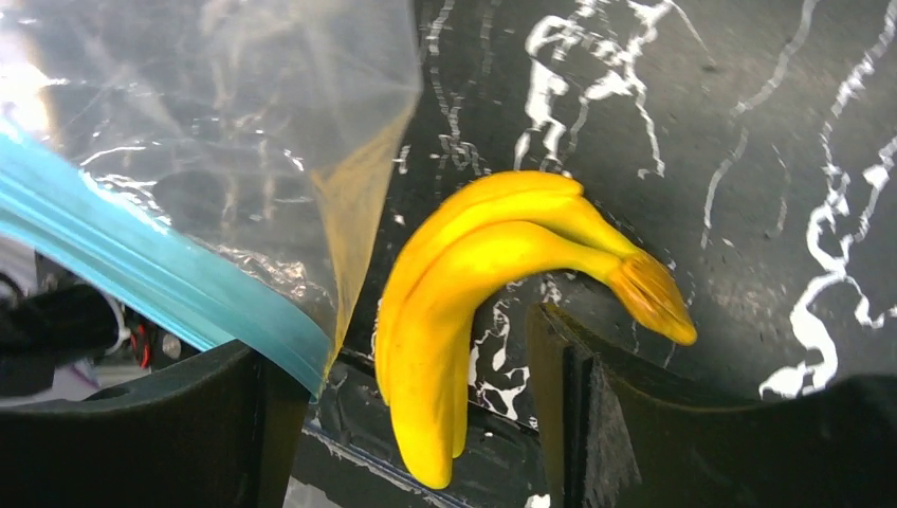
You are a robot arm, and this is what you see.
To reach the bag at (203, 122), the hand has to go left.
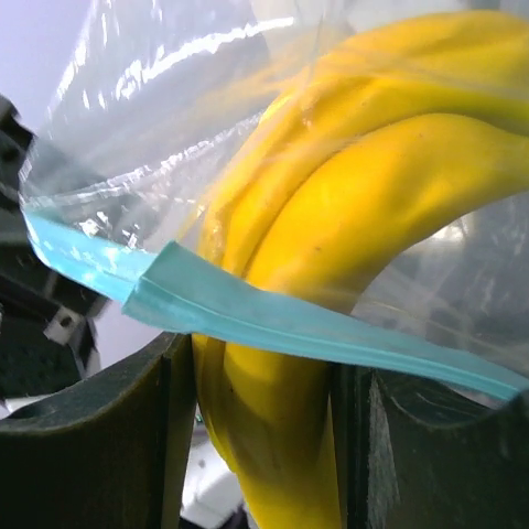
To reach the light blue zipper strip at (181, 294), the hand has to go left.
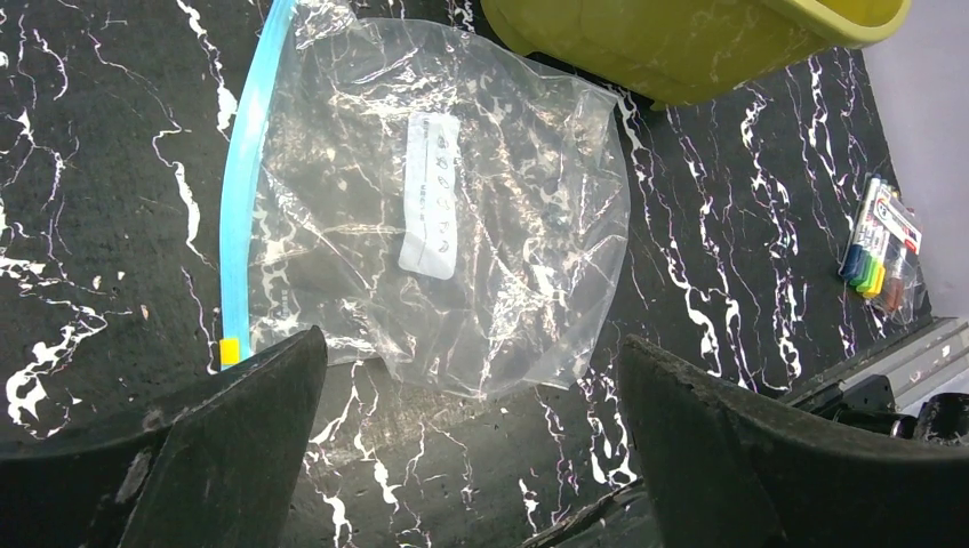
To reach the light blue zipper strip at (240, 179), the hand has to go left.
